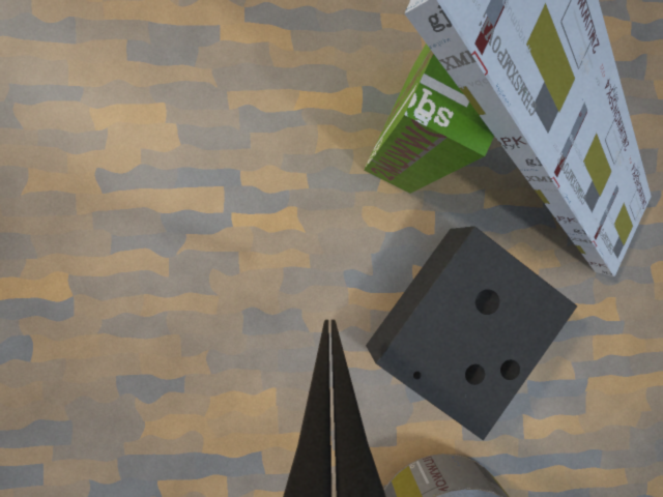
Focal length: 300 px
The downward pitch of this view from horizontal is 86 deg.
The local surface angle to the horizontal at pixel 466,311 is 0 deg.
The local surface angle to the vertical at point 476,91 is 0 deg.
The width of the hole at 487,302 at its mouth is 0.5 inches.
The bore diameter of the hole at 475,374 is 0.4 inches.
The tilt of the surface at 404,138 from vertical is 0 deg.
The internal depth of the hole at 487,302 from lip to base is 0.3 inches.
